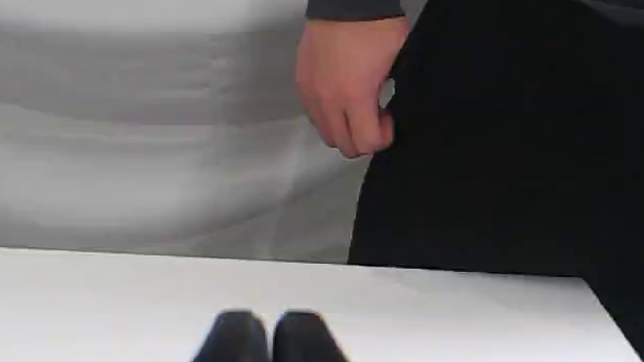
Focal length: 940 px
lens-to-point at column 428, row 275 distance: 0.71 m
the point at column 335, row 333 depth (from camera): 0.61 m
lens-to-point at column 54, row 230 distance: 1.33 m
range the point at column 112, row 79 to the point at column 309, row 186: 0.31 m
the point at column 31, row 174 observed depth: 1.29 m
